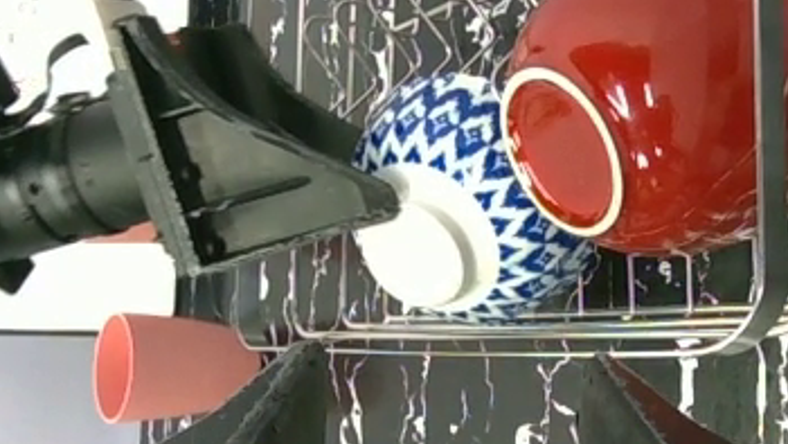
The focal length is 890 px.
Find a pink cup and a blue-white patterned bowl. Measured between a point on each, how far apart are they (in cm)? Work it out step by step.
Pink cup: at (163, 366), depth ≈ 61.3 cm
Blue-white patterned bowl: at (473, 253), depth ≈ 34.9 cm
Offset in the image plane ≈ 22.5 cm
Depth offset = 61.3 - 34.9 = 26.4 cm
Straight-line distance = √(offset in the image plane² + depth offset²) = √(22.5² + 26.4²) = 34.7 cm
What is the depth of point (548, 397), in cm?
43.8
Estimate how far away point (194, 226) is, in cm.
33.7
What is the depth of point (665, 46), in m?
0.262
